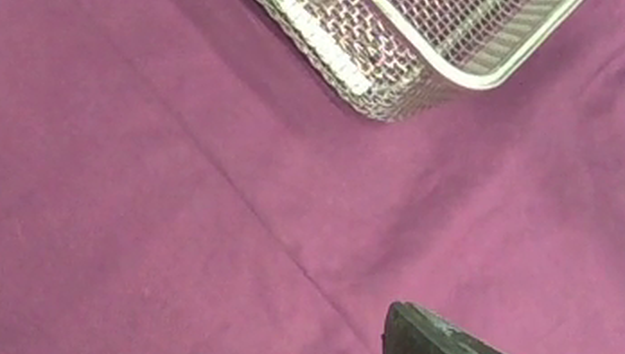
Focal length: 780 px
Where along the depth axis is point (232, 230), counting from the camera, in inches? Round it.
Approximately 13 inches.
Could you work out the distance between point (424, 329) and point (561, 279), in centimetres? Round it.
Approximately 31 centimetres.
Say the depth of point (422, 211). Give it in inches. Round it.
Approximately 15 inches.
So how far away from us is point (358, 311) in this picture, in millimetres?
Approximately 356 millimetres.
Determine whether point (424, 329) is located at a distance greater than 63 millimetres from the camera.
Yes.
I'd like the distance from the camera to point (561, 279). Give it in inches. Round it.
Approximately 16 inches.
